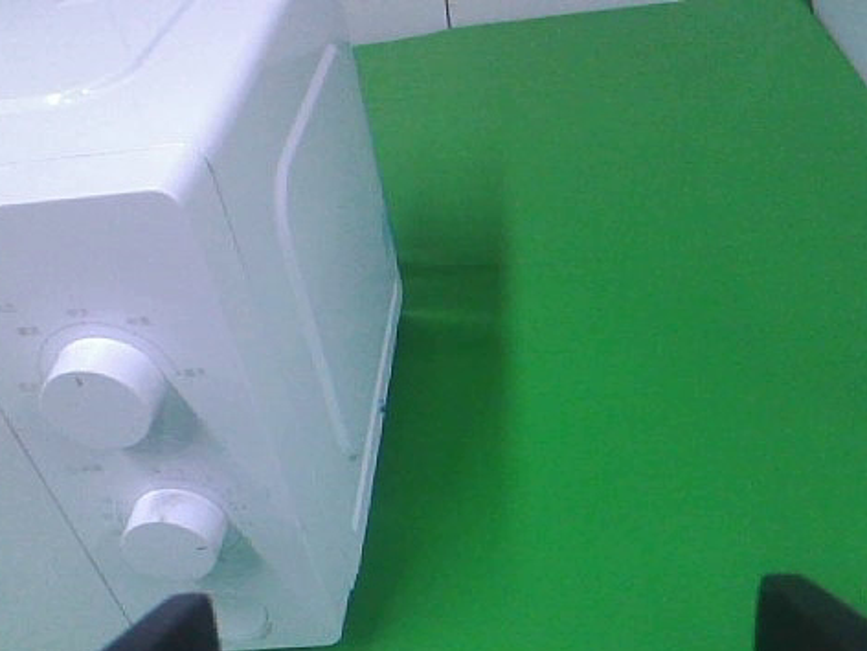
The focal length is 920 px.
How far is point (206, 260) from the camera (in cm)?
29.0
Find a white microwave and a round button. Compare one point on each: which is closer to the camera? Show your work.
White microwave: pixel (144, 274), depth ≈ 29.0 cm
Round button: pixel (175, 528), depth ≈ 34.0 cm
Depths: 29.0 < 34.0
Closer to the camera: white microwave
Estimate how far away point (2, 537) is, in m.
0.371
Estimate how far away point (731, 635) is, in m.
0.416
